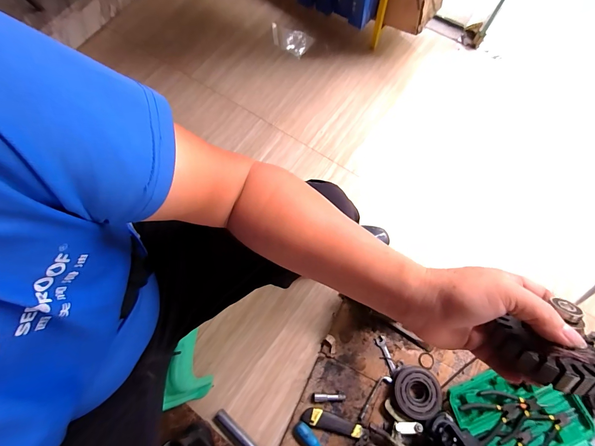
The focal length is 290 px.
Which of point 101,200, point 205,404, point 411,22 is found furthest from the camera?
point 411,22

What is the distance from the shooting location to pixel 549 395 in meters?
0.69

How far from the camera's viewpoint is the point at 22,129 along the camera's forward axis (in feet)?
0.49

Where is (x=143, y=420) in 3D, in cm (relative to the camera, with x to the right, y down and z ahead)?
(-24.4, 31.3, 46.2)

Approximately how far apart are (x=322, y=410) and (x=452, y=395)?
1.035 ft

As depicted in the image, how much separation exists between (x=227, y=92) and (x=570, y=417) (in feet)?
4.49

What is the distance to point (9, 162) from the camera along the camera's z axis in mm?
146

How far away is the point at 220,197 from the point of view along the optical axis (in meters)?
0.28

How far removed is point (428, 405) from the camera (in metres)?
0.69

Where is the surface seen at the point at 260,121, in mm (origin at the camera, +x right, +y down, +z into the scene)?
(-129, -355, 1022)

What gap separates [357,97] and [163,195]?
979mm

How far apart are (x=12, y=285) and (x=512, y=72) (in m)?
1.44

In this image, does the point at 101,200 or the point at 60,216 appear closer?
the point at 60,216

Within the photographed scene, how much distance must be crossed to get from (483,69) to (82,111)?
1.31 metres

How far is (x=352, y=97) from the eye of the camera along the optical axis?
1050 mm

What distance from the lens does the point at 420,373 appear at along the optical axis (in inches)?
28.12

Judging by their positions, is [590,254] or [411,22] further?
[411,22]

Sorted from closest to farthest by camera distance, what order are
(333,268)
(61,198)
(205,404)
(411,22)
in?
(61,198)
(333,268)
(205,404)
(411,22)

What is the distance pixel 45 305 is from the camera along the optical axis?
0.643 feet

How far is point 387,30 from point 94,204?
1270 mm

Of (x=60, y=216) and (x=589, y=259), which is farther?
(x=589, y=259)

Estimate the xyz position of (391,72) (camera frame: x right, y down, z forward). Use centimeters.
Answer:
(35.1, -56.2, 108.5)

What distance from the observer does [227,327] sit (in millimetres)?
849
